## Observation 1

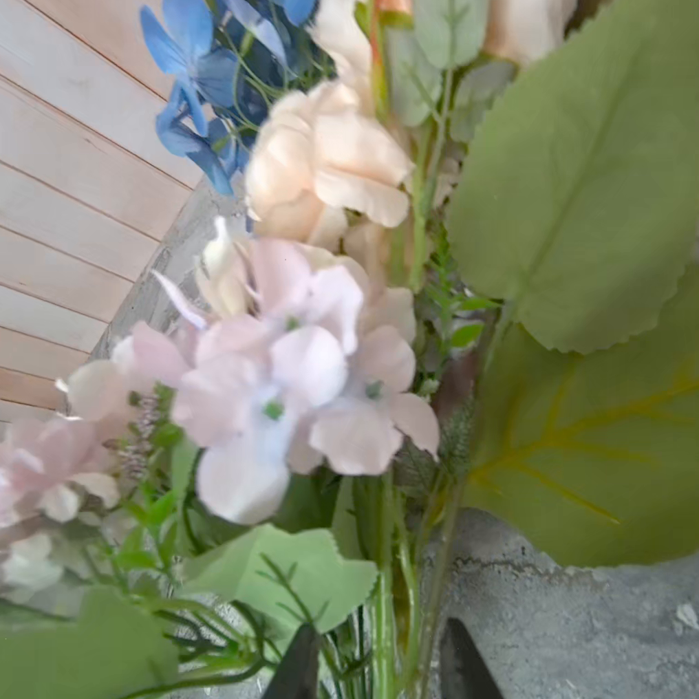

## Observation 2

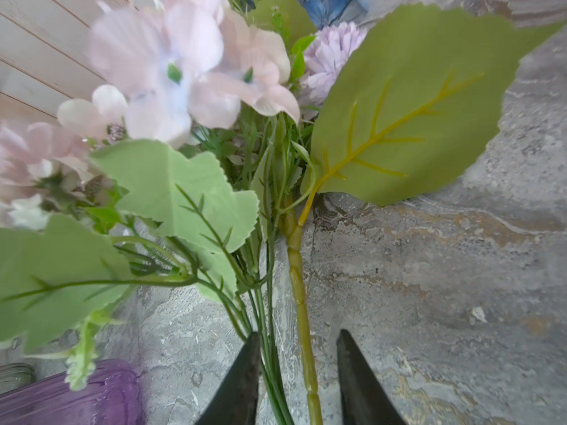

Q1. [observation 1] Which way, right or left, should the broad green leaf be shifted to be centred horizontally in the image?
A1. Left

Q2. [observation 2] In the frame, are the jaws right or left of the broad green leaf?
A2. Right

